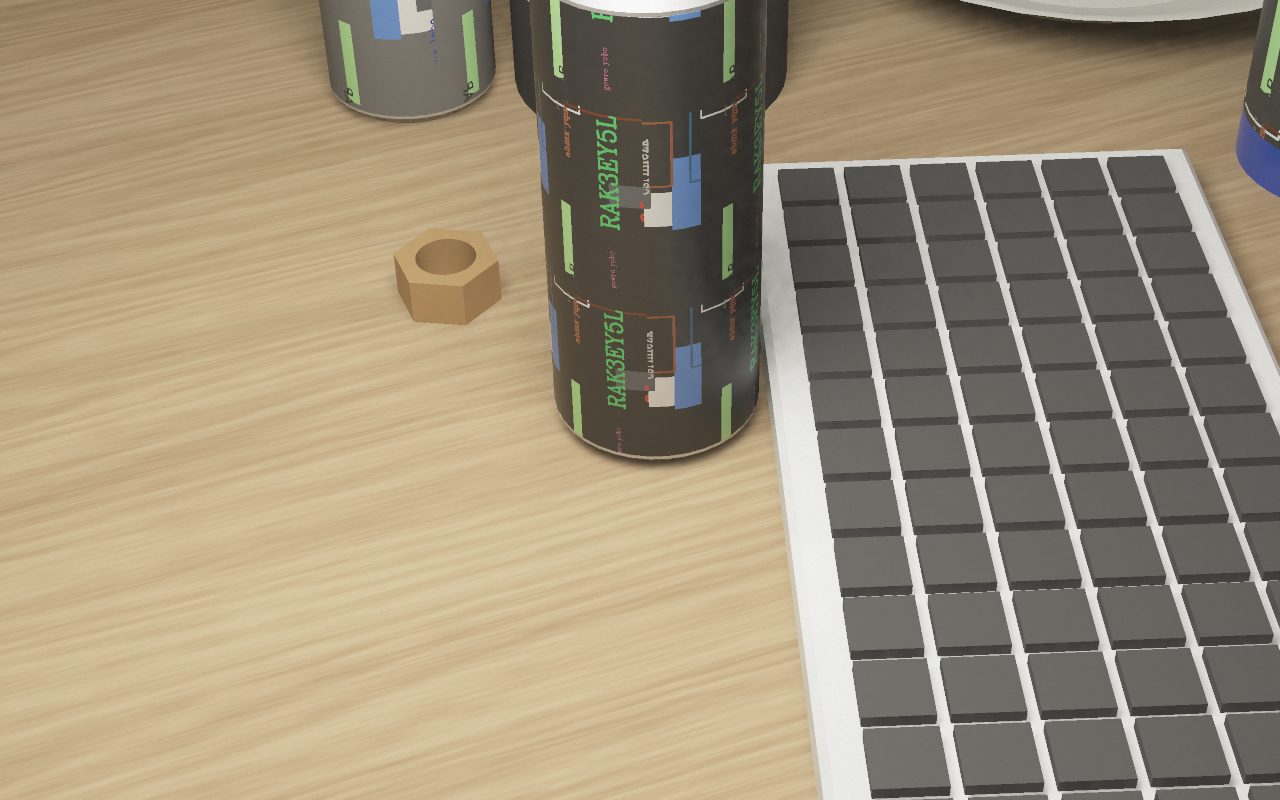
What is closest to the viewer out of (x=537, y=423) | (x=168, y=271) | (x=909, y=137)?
(x=537, y=423)

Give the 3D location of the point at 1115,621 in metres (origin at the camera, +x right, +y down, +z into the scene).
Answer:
(0.104, 0.049, 0.445)

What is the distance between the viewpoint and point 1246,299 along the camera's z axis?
1.763 ft

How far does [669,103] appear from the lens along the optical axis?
0.442 meters

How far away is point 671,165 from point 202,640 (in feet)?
0.505

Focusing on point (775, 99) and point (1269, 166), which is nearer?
point (1269, 166)

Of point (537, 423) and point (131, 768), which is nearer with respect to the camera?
point (131, 768)

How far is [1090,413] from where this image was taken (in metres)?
0.500

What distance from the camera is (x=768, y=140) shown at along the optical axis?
62.6cm

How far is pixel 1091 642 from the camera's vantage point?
17.38 inches

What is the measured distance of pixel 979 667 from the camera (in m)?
0.436

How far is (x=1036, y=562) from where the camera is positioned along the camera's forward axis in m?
0.460

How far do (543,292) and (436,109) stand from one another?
94 millimetres

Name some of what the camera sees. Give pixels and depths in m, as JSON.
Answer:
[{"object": "nut", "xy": [447, 276], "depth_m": 0.553}]

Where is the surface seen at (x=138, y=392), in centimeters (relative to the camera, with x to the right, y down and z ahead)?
(-13.3, -0.2, 53.9)

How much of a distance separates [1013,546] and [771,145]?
200mm

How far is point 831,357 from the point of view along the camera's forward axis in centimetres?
51.7

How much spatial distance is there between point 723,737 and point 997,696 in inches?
2.37
